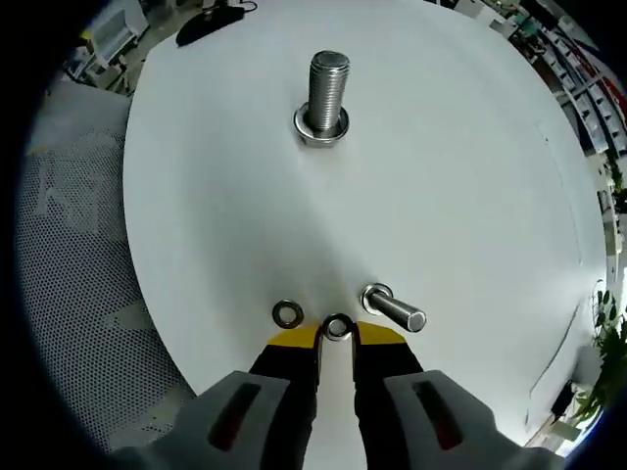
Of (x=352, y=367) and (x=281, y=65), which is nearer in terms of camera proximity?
(x=352, y=367)

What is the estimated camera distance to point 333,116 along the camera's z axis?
113 millimetres

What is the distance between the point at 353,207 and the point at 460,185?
0.10m

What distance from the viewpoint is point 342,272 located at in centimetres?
12.9

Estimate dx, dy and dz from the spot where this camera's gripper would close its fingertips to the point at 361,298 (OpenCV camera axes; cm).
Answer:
(1.0, -1.4, 0.0)

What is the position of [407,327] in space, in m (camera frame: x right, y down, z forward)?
(0.031, 0.037, 0.071)

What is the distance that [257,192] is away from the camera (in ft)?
0.43

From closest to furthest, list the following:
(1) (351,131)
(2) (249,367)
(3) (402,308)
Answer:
(3) (402,308) → (2) (249,367) → (1) (351,131)

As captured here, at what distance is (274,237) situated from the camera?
0.13 meters

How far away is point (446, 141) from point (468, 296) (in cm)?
13.2

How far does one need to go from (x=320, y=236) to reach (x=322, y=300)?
4.1 cm

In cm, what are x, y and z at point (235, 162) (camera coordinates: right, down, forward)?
(-6.7, -5.3, 13.4)

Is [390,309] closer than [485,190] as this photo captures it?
Yes

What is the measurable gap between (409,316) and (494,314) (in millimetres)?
140

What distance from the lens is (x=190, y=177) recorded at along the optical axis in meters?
0.13

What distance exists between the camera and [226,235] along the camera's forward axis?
128mm

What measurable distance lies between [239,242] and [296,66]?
16.9cm

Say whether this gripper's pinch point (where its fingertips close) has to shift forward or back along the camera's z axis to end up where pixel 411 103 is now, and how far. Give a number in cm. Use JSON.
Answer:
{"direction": "forward", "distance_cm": 2.1}

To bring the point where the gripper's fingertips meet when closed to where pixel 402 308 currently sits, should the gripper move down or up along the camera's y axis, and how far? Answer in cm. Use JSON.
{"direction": "up", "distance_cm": 2.4}

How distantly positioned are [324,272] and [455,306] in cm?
10.5

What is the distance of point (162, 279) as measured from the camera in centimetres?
12.0

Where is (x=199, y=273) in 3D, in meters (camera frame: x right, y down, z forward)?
(-0.090, 0.028, 0.124)

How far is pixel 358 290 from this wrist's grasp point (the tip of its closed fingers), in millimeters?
21

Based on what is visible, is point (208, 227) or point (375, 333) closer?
point (375, 333)

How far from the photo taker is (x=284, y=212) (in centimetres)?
13.2

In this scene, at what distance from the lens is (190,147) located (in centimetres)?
13.3

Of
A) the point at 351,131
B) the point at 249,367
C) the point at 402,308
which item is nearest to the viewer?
the point at 402,308
